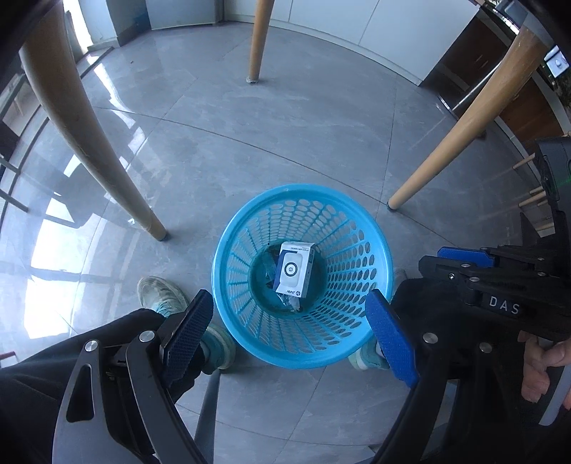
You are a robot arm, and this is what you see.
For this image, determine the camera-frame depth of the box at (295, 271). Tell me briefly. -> Approximately 48.3 cm.
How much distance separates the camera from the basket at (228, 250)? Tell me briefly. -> Depth: 29.6 cm.
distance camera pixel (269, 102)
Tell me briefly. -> Maybe 65.2 cm.
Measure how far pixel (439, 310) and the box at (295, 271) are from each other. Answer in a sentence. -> It comes to 31.2 cm.
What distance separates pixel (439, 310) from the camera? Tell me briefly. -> Somewhere near 29.5 cm.
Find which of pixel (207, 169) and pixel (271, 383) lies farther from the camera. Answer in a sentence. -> Pixel (207, 169), it's more distant.
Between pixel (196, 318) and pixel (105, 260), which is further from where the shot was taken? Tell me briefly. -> Pixel (105, 260).
